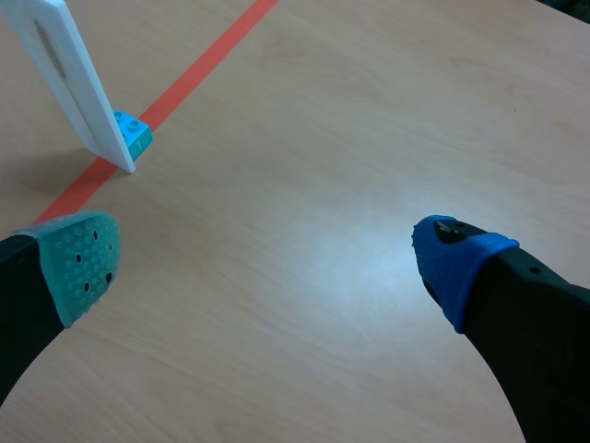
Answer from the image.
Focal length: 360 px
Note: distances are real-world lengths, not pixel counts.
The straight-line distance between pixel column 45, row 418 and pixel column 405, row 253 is 28.4 centimetres.
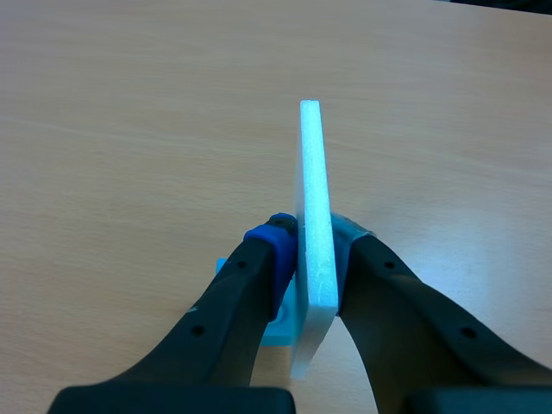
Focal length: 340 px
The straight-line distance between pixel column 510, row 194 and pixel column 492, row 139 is 5.0 centimetres.
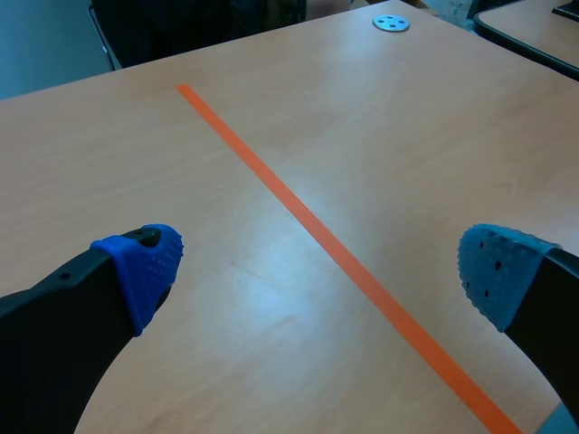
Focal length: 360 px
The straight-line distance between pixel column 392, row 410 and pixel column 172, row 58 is 57.5 centimetres.
